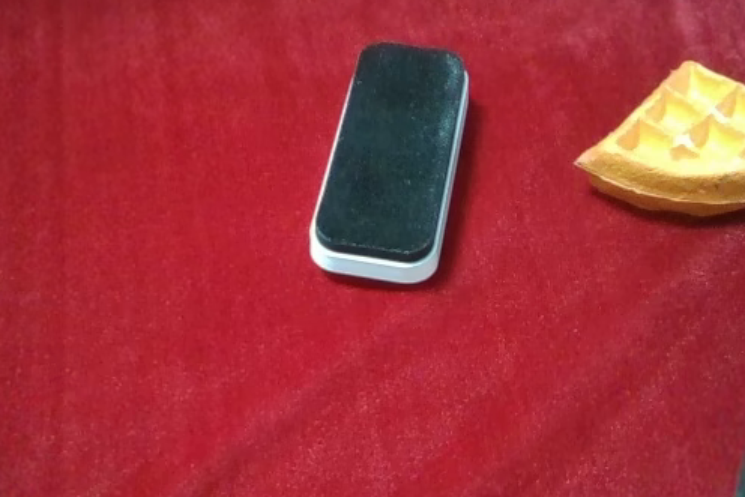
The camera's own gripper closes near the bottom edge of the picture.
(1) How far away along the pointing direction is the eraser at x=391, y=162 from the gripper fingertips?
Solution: 306 millimetres.
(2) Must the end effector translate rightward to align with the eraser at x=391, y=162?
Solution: Yes.
